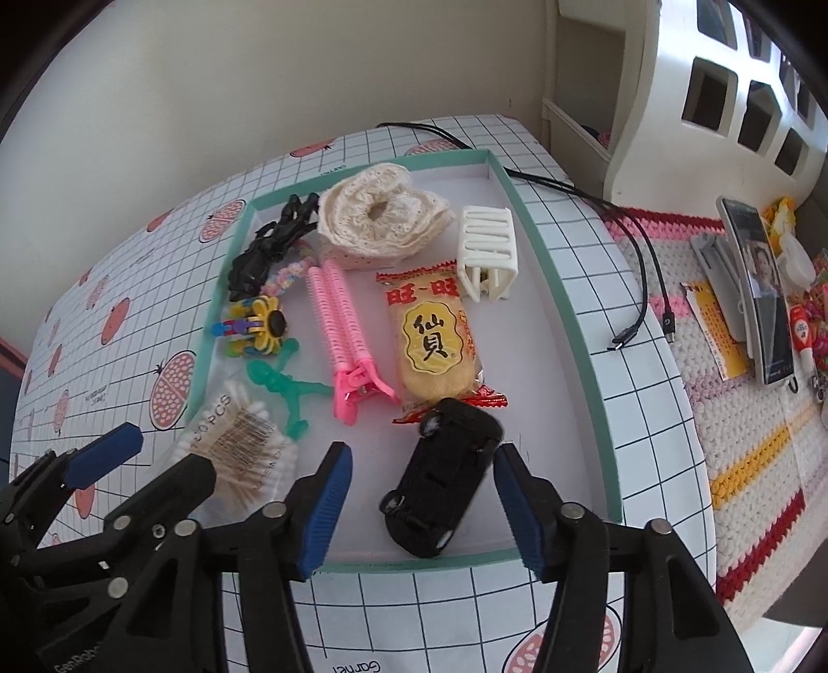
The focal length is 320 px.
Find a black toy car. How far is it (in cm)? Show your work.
Position in the image: (443, 477)
Opposite edges: (408, 463), (474, 495)
Size in pixels = √((474 - 408)² + (495 - 463)²) = 73 px
Actual size ≈ 3.2 cm
Depth = focal length · actual size / size in pixels = 320 · 3.2 / 73 = 14.0 cm
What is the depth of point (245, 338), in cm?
18.0
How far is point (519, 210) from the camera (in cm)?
19.9
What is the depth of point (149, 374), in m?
0.216
